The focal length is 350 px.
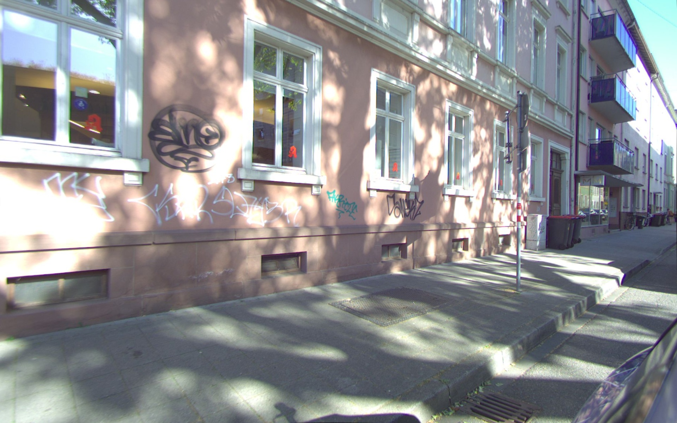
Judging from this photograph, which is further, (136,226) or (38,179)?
(136,226)

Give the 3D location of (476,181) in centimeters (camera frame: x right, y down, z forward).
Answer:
(361, -64, 890)

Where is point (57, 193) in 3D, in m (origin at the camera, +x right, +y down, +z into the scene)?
(-2.68, -0.13, 3.38)

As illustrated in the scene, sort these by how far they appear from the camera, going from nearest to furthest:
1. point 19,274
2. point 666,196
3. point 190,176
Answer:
point 19,274 → point 190,176 → point 666,196

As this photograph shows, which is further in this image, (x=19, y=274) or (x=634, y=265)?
(x=634, y=265)

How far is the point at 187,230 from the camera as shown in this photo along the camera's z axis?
4.12m

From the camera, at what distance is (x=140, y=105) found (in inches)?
152

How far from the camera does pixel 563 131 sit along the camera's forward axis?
13.4 meters

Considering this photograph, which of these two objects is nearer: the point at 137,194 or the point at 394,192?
the point at 137,194

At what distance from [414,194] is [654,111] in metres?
33.5

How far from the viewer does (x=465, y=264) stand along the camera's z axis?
24.9 ft

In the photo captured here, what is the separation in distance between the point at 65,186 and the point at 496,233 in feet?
30.9

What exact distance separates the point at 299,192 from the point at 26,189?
3090mm

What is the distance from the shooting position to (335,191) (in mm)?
5755

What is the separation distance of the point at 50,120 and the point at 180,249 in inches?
231

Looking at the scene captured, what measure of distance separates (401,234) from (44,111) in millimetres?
7582

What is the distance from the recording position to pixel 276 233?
4.89 meters

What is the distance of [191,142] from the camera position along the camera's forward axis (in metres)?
4.22

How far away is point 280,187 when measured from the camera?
5.04 meters

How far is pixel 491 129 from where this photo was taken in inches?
371

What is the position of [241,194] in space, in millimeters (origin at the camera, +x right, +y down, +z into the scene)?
(-1237, -164, 4669)

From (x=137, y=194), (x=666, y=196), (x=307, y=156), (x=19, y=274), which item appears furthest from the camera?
(x=666, y=196)

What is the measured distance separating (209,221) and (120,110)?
1522 mm
